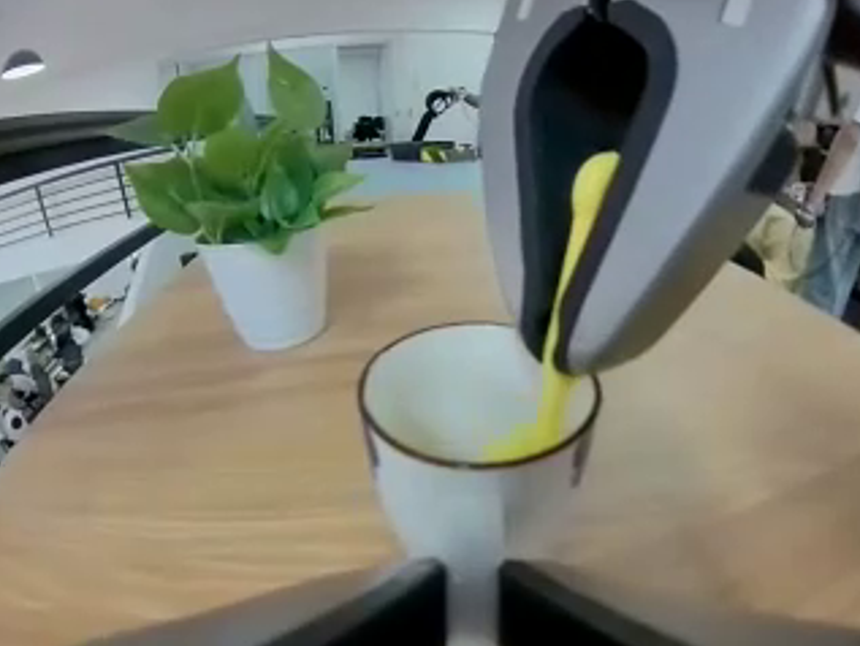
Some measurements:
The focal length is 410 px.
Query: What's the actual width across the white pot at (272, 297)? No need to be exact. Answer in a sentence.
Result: Measured across, the white pot at (272, 297) comes to 9 centimeters.
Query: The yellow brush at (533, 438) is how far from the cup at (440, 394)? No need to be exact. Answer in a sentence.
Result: The real-world distance between the cup at (440, 394) and the yellow brush at (533, 438) is approximately 4 centimeters.
